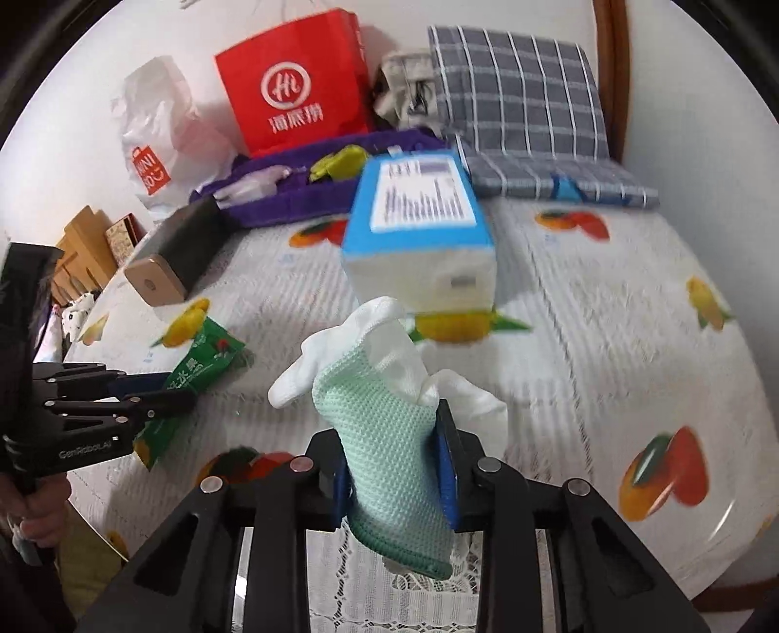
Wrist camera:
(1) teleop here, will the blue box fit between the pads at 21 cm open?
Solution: Yes
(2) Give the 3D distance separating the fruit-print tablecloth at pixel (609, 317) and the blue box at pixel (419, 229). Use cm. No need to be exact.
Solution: 15
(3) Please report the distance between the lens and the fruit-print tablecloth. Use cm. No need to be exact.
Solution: 18
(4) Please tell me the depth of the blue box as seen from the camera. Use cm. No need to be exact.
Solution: 17
